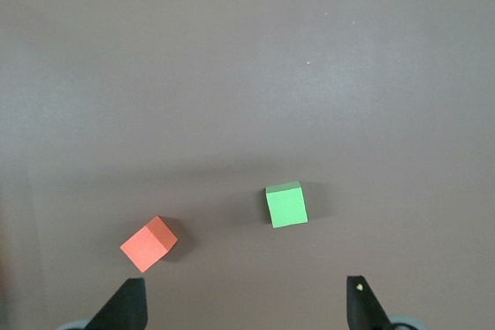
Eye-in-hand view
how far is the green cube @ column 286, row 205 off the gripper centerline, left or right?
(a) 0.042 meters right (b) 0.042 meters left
a
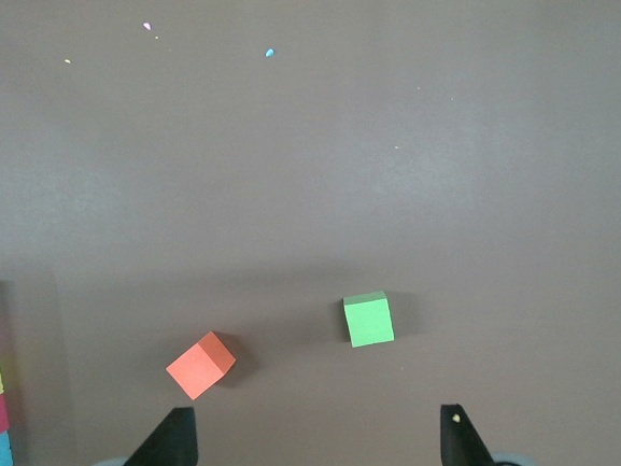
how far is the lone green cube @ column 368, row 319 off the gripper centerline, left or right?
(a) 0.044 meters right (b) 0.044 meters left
a
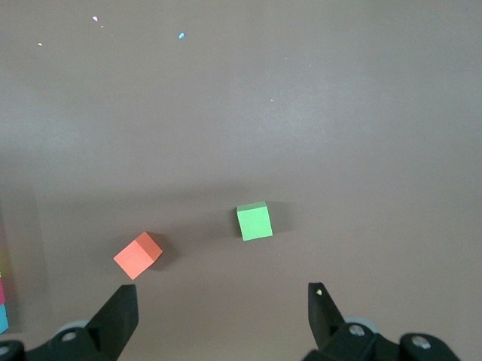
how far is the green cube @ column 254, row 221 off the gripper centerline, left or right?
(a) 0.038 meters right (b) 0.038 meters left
a
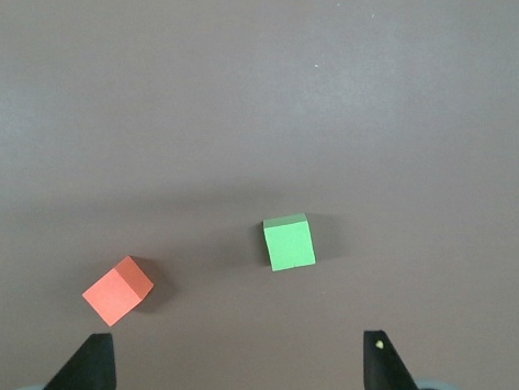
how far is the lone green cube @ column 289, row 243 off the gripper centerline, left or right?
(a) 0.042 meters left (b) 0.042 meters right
b
